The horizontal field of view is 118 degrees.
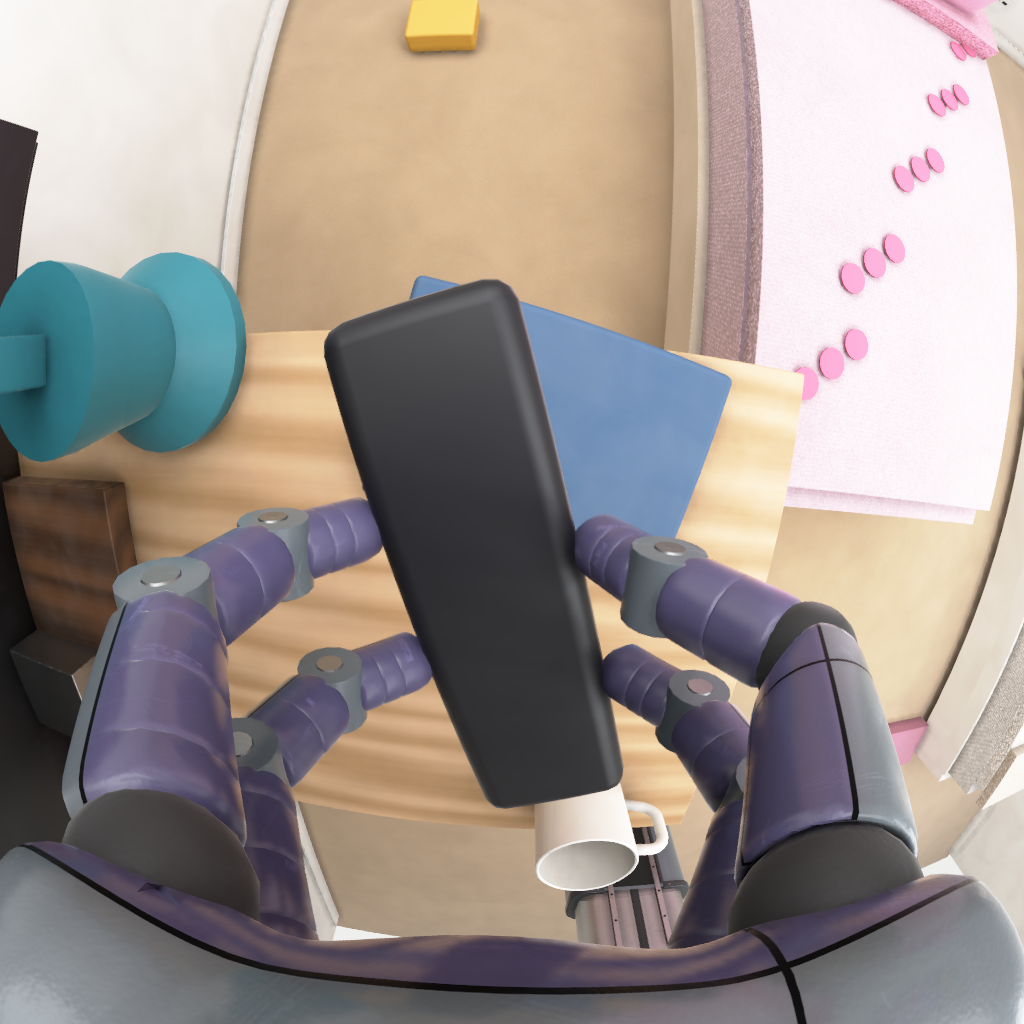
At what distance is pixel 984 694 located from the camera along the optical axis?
1505 mm

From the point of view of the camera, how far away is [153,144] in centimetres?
78.5

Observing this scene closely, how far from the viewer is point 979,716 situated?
150.8 centimetres

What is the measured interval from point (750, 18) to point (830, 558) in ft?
5.842

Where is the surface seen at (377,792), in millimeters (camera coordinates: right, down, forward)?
(-139, 290, 447)

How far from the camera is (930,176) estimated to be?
722mm

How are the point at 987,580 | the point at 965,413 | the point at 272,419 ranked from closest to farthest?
the point at 272,419 < the point at 965,413 < the point at 987,580

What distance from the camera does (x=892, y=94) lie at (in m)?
0.660

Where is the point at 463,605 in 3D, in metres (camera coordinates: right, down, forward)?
(-0.014, 0.027, 0.139)

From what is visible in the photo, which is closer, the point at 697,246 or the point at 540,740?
the point at 540,740

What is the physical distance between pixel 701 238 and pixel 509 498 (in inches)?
50.18

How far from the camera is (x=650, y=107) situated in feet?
3.902

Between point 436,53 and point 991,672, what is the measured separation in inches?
134.10

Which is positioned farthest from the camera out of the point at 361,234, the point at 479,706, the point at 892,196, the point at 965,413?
the point at 361,234

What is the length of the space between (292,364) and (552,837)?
0.425 metres

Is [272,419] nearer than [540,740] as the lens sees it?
No

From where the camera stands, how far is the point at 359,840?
6.957 feet

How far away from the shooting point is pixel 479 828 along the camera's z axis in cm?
205.9

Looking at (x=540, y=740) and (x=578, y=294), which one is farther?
(x=578, y=294)

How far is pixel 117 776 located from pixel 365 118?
1796mm

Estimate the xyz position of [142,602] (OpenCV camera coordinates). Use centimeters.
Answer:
(-6.3, 1.5, 6.7)

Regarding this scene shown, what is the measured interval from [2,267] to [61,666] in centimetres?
40.6

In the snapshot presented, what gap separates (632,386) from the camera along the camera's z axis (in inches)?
12.03
